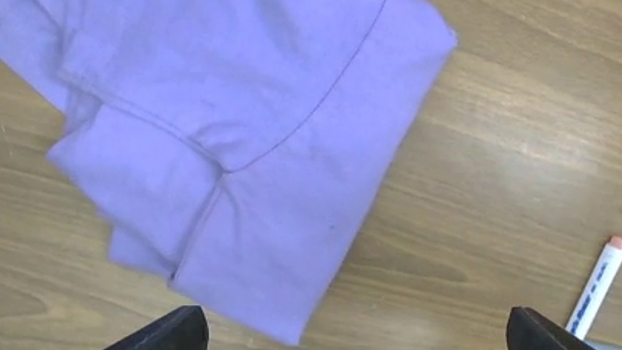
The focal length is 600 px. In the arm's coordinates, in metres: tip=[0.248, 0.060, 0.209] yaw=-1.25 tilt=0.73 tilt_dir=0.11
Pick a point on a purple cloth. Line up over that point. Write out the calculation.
Purple cloth: pixel (238, 63)
Going straight down, the gripper lands at: (308, 229)
Offset right in the picture ≈ -0.031 m
Offset up in the picture ≈ 0.081 m
Picture right, in the arm's axes = (cos(yaw), sin(yaw)) = (cos(-1.25), sin(-1.25)) = (0.315, -0.949)
Picture up, in the arm's axes = (-sin(yaw), cos(yaw)) = (0.949, 0.315)
Move = offset right · picture right + offset up · picture up = -0.031 · (0.315, -0.949) + 0.081 · (0.949, 0.315) = (0.067, 0.055) m
Goal = tip + move = (0.248, 0.060) + (0.067, 0.055) = (0.315, 0.115) m
Distance to move = √(0.067² + 0.055²) = 0.087 m
Lined up already (within 0.02 m)? 0.087 ≥ 0.02, so no
